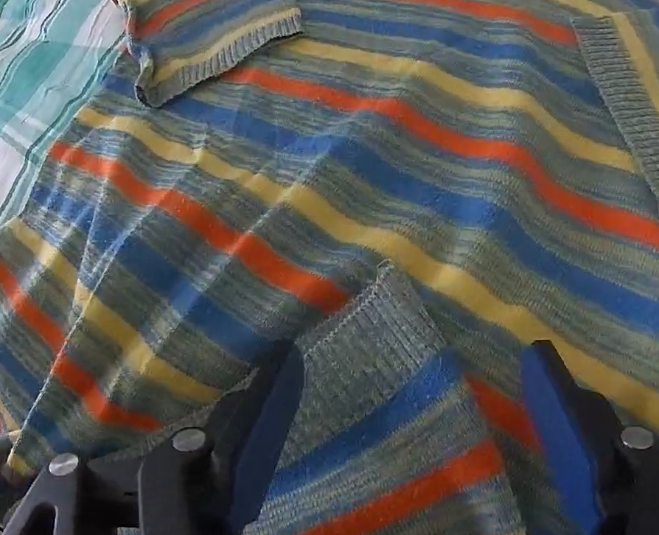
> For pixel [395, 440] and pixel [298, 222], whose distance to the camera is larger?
Pixel [298, 222].
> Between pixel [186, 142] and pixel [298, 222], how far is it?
About 3.3 in.
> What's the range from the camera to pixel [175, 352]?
About 5.8 in.
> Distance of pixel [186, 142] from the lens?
About 7.9 in.
